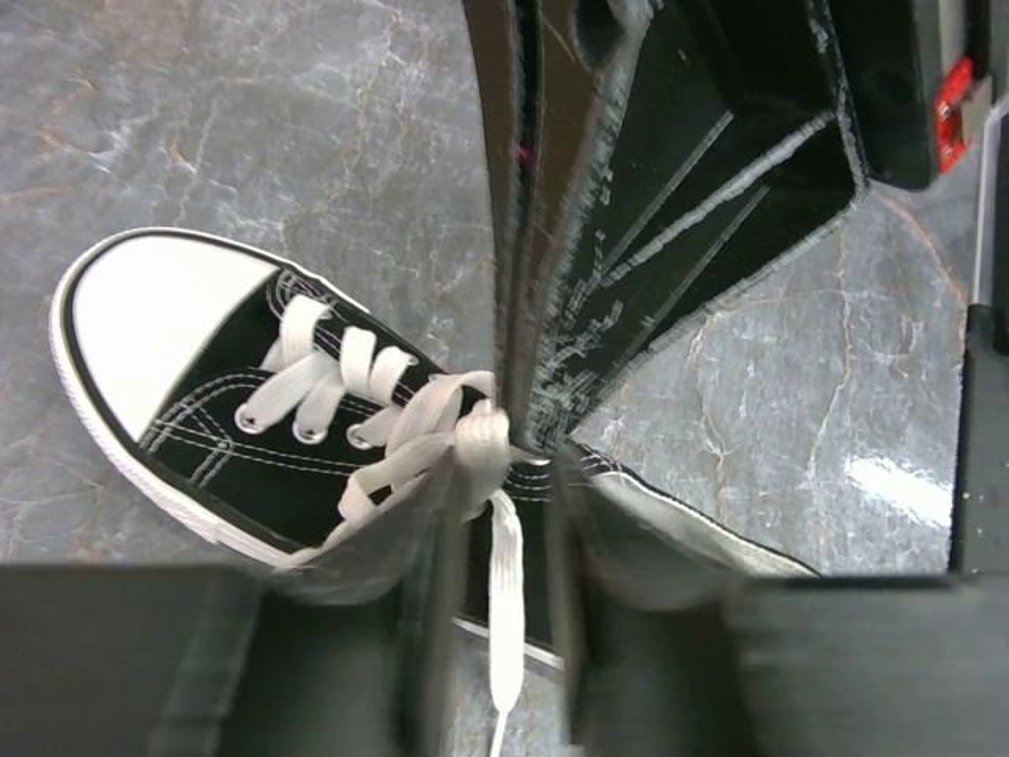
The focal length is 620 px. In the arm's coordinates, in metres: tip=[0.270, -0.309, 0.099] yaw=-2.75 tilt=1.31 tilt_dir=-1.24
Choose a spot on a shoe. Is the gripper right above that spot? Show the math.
Shoe: at (246, 393)
Spot straight below the gripper: (507, 458)
Error right in the picture ≈ -0.072 m
Error up in the picture ≈ 0.028 m
Picture right, in the arm's axes = (cos(yaw), sin(yaw)) = (cos(-2.75), sin(-2.75)) = (-0.924, -0.382)
Picture up, in the arm's axes = (-sin(yaw), cos(yaw)) = (0.382, -0.924)
Move = error right · picture right + error up · picture up = -0.072 · (-0.924, -0.382) + 0.028 · (0.382, -0.924) = (0.077, 0.002) m
Goal = tip + move = (0.270, -0.309) + (0.077, 0.002) = (0.347, -0.307) m
Length of the move = √(0.077² + 0.002²) = 0.077 m
Lined up (within 0.02 m)? 0.077 ≥ 0.02, so no
